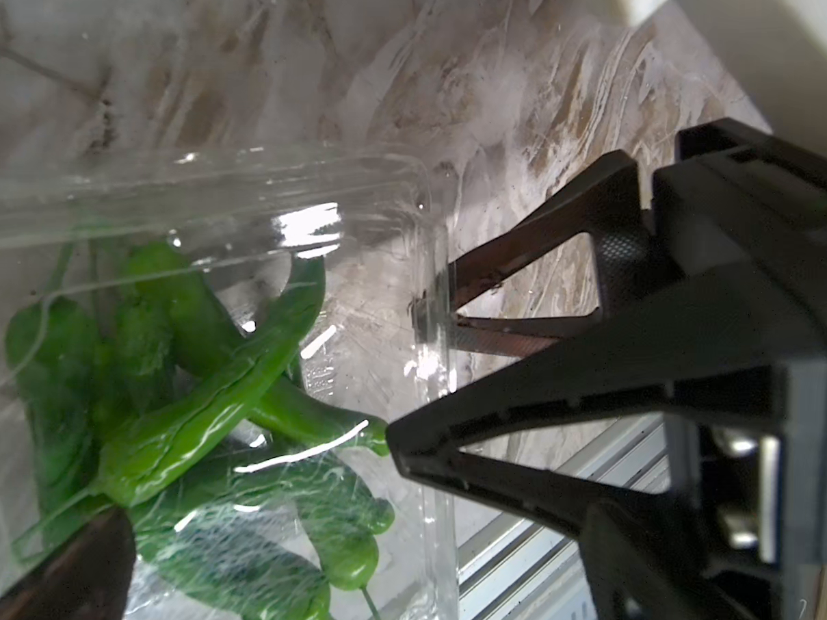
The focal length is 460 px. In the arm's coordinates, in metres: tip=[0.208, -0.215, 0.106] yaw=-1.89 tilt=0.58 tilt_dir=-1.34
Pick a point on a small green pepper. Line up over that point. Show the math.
Small green pepper: pixel (310, 421)
Spot straight below the gripper: (281, 419)
Offset right in the image ≈ 0.009 m
Offset up in the image ≈ -0.002 m
Image right, in the arm's axes = (cos(yaw), sin(yaw)) = (cos(-1.89), sin(-1.89)) = (-0.314, -0.949)
Image up, in the arm's axes = (-sin(yaw), cos(yaw)) = (0.949, -0.314)
Move = offset right × image right + offset up × image up = 0.009 × (-0.314, -0.949) + (-0.002) × (0.949, -0.314) = (-0.005, -0.008) m
Target = tip + move = (0.208, -0.215) + (-0.005, -0.008) = (0.203, -0.223) m
Length of the move = √((-0.005)² + (-0.008)²) = 0.009 m
Lined up already (within 0.02 m)? 0.009 < 0.02, so yes
